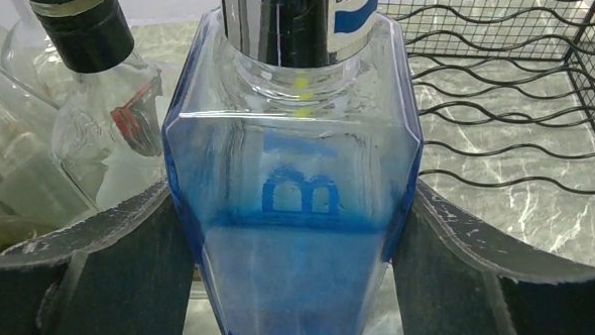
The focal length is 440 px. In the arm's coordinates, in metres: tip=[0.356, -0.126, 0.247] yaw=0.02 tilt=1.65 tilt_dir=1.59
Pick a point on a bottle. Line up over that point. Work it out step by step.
Bottle: pixel (291, 132)
Going straight down, the gripper lands at: (298, 170)
Error right in the image ≈ -0.001 m
Error up in the image ≈ -0.027 m (measured in the arm's xy plane; from this camera angle, the point appears above the landing spot)
Image right, in the arm's axes = (cos(yaw), sin(yaw)) = (cos(0.02), sin(0.02)) = (1.000, 0.020)
Image up, in the arm's axes = (-sin(yaw), cos(yaw)) = (-0.020, 1.000)
Move = error right × image right + error up × image up = -0.001 × (1.000, 0.020) + (-0.027) × (-0.020, 1.000) = (0.000, -0.027) m
Target = tip + move = (0.356, -0.126) + (0.000, -0.027) = (0.356, -0.153) m
Length of the move = √(0.000² + (-0.027)²) = 0.027 m
Lined up before moving (within 0.02 m)? 0.027 ≥ 0.02, so no
